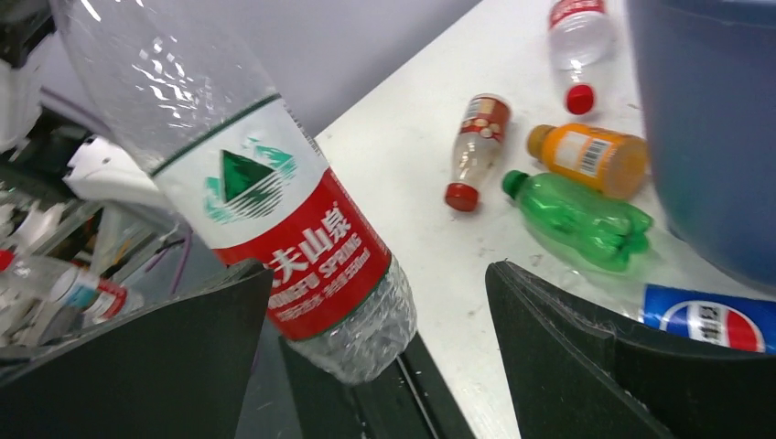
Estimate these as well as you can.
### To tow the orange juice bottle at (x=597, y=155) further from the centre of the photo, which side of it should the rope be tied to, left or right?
right

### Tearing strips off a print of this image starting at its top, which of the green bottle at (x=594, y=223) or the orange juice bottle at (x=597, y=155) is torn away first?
the orange juice bottle

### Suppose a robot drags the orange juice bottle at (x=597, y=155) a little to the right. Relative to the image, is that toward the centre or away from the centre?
away from the centre

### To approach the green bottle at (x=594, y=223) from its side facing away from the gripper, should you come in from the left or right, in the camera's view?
right

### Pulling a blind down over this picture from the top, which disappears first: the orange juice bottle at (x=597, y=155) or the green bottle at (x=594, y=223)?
the orange juice bottle

